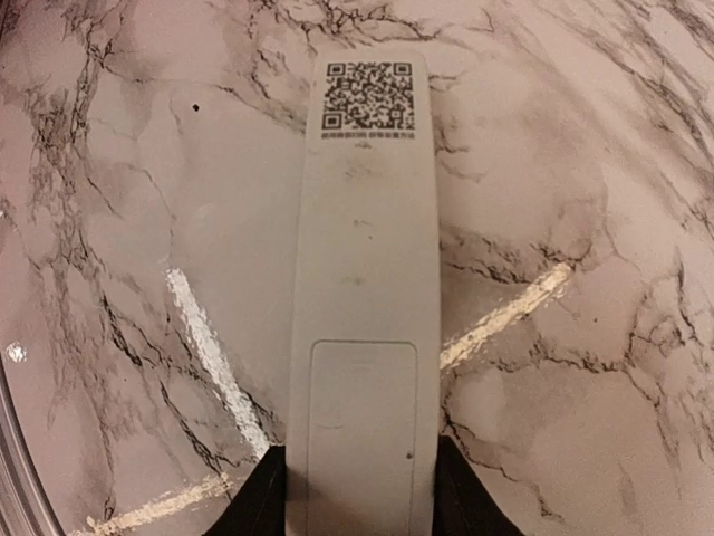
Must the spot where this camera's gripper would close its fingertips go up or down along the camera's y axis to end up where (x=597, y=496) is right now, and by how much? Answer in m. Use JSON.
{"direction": "down", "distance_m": 0.020}

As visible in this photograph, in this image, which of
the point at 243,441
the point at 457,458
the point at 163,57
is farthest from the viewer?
the point at 163,57

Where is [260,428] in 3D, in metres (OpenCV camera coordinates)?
(-0.025, 0.047, 0.103)

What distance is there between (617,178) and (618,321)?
0.167 feet

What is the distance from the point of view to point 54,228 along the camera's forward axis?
131 mm

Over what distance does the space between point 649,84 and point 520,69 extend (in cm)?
6.6

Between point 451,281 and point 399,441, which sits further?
point 451,281

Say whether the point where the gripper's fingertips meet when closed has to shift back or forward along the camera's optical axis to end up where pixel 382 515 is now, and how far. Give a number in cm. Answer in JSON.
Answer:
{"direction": "back", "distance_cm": 1.7}

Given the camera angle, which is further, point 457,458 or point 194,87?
point 194,87

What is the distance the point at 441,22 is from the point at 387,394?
0.471 feet

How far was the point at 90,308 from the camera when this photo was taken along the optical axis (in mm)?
119

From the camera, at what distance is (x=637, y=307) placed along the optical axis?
99mm

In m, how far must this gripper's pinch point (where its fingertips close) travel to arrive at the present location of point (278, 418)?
0.025

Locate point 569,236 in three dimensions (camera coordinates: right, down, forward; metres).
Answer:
(0.070, -0.009, 0.108)

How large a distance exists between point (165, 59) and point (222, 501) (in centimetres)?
18.1

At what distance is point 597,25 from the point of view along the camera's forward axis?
130mm

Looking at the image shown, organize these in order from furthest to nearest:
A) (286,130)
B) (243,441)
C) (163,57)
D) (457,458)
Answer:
(163,57)
(286,130)
(243,441)
(457,458)

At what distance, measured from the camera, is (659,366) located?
93mm

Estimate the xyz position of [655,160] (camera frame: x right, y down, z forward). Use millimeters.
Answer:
(118, -40, 111)

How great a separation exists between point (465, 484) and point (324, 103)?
0.340ft

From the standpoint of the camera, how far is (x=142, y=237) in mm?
123

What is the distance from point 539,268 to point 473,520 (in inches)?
2.94

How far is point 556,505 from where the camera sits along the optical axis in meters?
0.087

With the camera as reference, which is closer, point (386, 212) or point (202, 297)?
point (386, 212)

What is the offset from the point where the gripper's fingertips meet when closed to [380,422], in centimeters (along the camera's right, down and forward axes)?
(0.5, -1.6, -1.2)

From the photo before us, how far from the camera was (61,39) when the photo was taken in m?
0.173

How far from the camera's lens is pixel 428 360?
0.276ft
